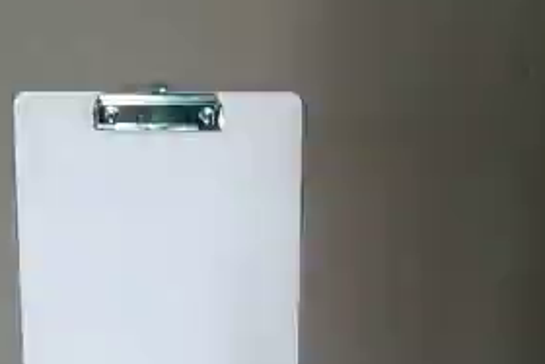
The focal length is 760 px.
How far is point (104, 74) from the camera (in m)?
0.584
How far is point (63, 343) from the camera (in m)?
0.611
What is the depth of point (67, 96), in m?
0.586
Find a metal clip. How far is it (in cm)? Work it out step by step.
Pixel: (148, 111)
Opposite edges: (94, 109), (220, 109)
Apparent size = 220 - 94 = 126 px
Real size: about 9.8 cm
Depth = focal length * real size / apparent size = 760 * 9.8 / 126 = 59.1 cm
